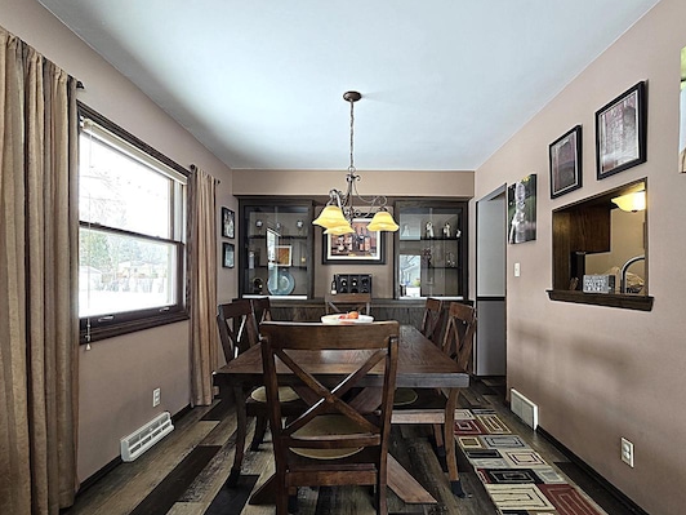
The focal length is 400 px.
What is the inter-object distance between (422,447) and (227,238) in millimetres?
3078

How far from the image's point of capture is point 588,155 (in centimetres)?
239

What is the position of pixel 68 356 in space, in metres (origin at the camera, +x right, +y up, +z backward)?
(-1.37, -0.50, -2.03)

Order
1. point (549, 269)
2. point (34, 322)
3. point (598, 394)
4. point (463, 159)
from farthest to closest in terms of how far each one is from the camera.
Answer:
point (463, 159)
point (549, 269)
point (598, 394)
point (34, 322)

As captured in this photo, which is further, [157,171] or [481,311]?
[481,311]

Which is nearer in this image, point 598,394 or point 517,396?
point 598,394

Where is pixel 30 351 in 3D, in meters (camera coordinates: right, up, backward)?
(-1.39, -0.42, -1.80)

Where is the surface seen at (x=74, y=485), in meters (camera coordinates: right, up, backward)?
(-1.38, -1.18, -2.04)

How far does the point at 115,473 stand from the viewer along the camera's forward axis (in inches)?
94.2

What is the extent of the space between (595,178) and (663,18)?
798 mm

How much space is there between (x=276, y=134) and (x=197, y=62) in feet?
4.08

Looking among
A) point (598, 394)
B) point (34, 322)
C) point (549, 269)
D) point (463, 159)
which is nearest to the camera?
point (34, 322)

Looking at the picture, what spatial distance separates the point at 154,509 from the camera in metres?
1.99

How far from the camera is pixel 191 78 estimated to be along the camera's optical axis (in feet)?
8.77

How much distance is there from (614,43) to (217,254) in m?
3.69

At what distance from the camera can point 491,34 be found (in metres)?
2.12

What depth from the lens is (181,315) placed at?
3.43 metres

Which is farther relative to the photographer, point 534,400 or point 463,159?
point 463,159

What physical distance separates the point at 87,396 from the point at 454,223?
13.4 feet

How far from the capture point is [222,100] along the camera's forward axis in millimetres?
2994

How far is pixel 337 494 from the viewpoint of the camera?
209cm

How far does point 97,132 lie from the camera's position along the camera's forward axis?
96.1 inches

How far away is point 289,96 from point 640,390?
2773mm
